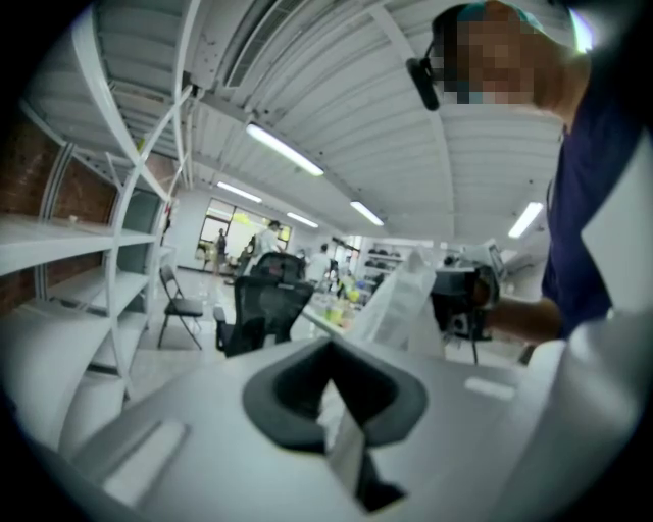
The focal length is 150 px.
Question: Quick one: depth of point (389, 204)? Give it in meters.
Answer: Point (389, 204) has a depth from the camera of 3.185 meters.

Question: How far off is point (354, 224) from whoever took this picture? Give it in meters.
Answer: From the lens, point (354, 224) is about 4.650 meters away.

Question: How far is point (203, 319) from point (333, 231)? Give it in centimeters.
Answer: As the crow flies, point (203, 319) to point (333, 231) is 406.2 centimeters.

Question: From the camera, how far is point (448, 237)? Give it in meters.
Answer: The depth of point (448, 237) is 3.516 meters.

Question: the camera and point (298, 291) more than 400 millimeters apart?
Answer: yes

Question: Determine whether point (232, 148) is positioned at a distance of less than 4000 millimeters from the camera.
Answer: yes

